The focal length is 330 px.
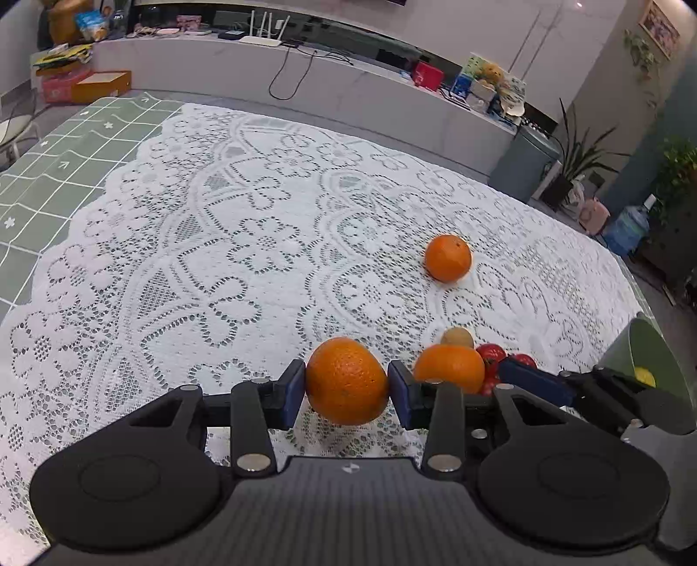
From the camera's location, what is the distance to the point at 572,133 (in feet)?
5.05

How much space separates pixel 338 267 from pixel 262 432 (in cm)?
20.3

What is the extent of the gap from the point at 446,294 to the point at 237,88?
1.56 m

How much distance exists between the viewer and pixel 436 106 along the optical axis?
4.550ft

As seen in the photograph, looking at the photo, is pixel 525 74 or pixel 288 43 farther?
pixel 525 74

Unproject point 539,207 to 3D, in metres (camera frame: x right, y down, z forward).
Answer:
(1.147, -0.506, 1.694)

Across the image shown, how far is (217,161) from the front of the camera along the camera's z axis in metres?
0.31

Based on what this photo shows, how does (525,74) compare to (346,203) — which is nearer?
(346,203)

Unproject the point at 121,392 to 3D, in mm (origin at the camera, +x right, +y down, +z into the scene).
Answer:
(-135, 60, 150)

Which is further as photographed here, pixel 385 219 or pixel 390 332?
pixel 385 219

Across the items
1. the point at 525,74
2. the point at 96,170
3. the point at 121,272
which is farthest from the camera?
the point at 525,74

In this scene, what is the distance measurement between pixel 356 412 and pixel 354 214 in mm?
227

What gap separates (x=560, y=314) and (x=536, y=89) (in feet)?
6.10

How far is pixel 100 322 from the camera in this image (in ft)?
0.55

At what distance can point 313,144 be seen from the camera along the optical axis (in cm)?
39.3

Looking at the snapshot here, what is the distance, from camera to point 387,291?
269 millimetres

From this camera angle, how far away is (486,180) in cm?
162.4

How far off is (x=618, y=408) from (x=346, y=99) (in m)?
1.61

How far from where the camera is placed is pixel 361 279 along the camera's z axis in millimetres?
266

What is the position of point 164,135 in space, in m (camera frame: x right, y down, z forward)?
(-0.230, -0.192, 0.319)

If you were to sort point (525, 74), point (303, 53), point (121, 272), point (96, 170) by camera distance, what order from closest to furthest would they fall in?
point (121, 272)
point (96, 170)
point (303, 53)
point (525, 74)

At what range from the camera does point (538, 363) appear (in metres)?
0.27

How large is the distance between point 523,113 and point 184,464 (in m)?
2.06
